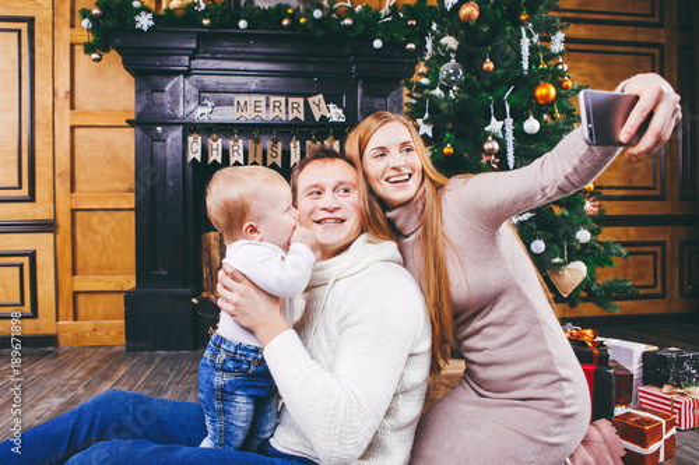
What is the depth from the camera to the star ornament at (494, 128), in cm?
216.6
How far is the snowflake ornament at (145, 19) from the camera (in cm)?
312.9
